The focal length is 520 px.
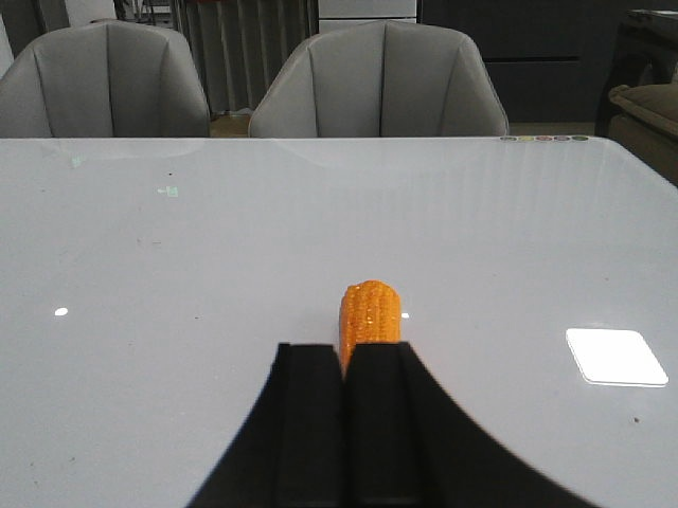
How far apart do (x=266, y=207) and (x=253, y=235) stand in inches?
2.86

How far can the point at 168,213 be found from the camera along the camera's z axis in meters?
0.63

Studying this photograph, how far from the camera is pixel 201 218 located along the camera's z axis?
617 mm

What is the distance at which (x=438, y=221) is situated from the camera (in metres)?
0.59

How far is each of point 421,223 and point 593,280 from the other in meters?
0.19

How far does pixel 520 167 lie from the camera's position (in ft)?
2.43

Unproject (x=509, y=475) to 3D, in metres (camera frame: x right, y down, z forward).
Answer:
(0.024, 0.033, 0.074)

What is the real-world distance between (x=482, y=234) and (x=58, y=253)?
447mm

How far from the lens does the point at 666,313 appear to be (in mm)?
429

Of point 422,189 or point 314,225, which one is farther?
point 422,189

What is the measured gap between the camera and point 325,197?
66.4 centimetres

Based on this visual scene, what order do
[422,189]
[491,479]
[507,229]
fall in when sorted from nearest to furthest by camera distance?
[491,479] → [507,229] → [422,189]

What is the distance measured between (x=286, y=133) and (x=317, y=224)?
1.463ft

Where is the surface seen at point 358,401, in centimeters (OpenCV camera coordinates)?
(0.4, 2.9, 9.6)

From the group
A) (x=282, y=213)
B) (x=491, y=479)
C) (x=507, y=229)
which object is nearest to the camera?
(x=491, y=479)

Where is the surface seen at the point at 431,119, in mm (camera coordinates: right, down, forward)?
(180, -230, 978)

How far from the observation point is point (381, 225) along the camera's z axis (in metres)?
0.59

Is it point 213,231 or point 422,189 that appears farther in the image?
point 422,189

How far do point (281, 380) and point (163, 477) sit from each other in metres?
0.24

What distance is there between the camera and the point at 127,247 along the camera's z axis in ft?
1.82

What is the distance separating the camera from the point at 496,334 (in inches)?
16.13

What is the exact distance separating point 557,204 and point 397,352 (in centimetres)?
57.5

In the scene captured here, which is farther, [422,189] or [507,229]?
[422,189]
